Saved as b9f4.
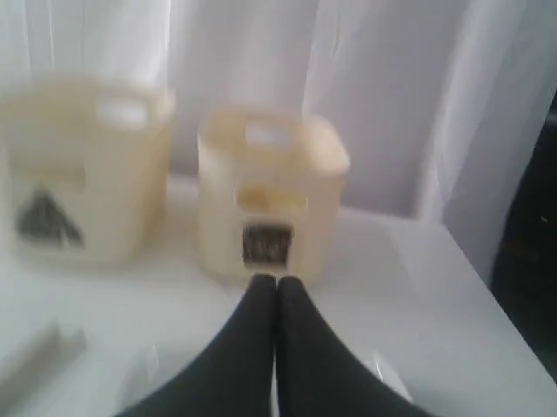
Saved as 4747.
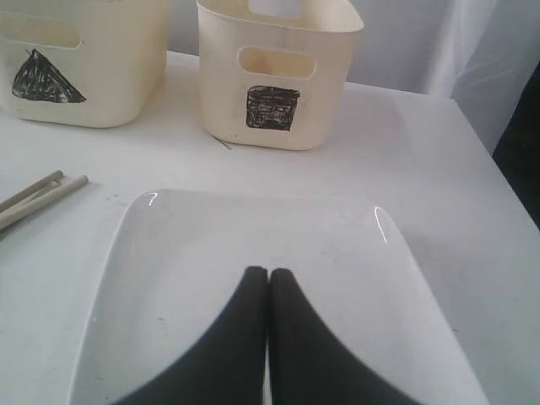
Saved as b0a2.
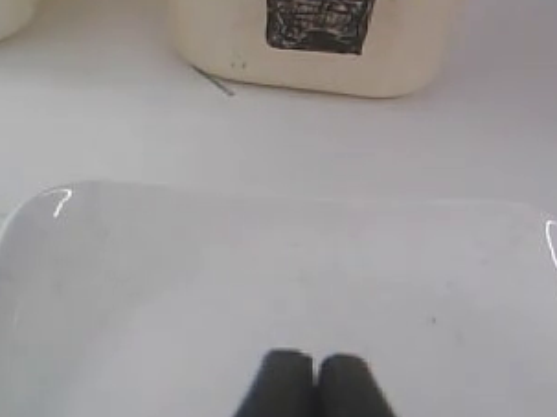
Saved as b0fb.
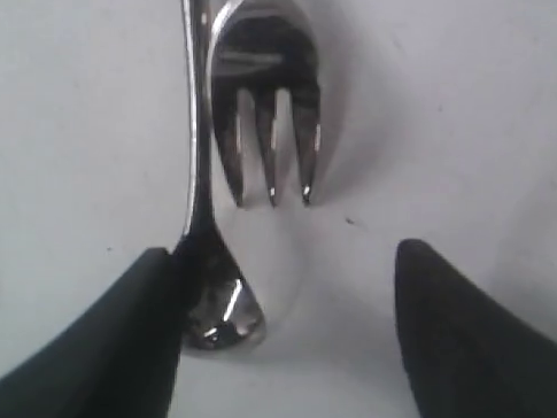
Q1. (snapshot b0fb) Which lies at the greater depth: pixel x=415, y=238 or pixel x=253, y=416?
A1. Pixel x=253, y=416 is the more distant one.

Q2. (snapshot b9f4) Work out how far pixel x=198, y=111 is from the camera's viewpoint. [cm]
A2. About 75cm.

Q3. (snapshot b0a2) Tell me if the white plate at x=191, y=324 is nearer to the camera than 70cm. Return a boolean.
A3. True

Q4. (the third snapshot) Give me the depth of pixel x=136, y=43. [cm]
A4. Roughly 54cm.

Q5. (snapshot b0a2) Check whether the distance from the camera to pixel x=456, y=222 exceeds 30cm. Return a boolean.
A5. True

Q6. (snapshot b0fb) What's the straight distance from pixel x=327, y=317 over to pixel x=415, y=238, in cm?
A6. Looks like 3cm.

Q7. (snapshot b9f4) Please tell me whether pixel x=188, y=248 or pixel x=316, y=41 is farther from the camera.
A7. Pixel x=316, y=41 sits farther back.

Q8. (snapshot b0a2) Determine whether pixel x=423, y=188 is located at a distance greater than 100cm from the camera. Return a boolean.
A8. False

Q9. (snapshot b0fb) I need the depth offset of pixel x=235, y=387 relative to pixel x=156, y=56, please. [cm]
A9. That's about 3cm.

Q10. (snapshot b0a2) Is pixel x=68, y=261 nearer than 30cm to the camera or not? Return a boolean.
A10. False

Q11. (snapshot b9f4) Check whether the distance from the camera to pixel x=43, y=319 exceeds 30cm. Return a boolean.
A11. True

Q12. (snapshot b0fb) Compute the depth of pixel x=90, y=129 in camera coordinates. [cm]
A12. Estimated at 14cm.

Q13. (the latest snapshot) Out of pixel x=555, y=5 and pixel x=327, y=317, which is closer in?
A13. Pixel x=555, y=5 is closer to the camera.

